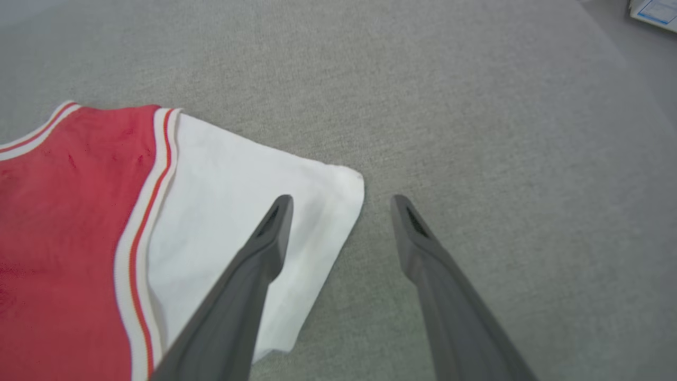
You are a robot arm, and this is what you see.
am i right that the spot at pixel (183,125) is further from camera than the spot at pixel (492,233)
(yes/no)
Yes.
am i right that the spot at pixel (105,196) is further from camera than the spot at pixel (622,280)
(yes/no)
Yes.
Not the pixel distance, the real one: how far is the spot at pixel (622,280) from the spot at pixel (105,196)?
28.8 cm.
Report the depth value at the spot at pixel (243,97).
17.4 cm.
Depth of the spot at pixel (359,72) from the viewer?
17.5 cm.
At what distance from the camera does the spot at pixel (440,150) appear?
15.2 cm.
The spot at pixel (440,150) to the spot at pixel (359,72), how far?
7.5 cm.
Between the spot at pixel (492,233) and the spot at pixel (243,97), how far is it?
17.4 cm.
